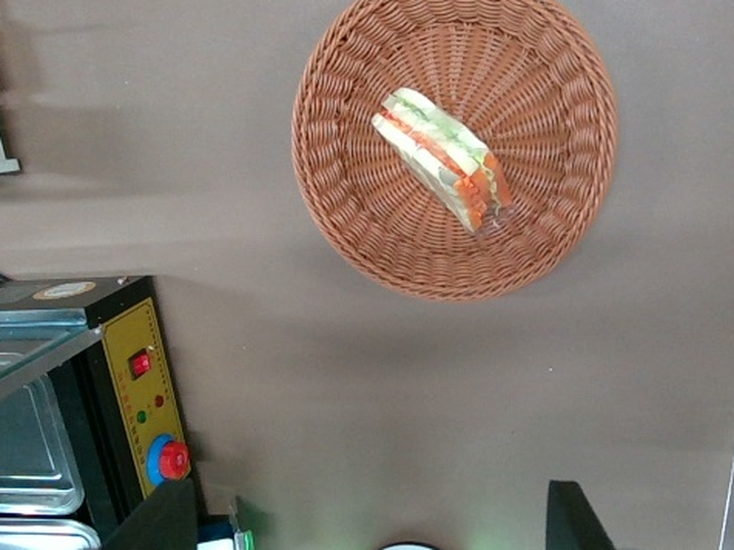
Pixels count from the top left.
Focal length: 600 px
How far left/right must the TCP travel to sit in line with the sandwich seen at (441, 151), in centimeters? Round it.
3 cm to the right.

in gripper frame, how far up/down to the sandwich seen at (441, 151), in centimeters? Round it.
12 cm up.

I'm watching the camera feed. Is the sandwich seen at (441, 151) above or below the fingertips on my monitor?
Above.

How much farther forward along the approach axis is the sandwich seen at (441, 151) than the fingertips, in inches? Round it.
14 in.

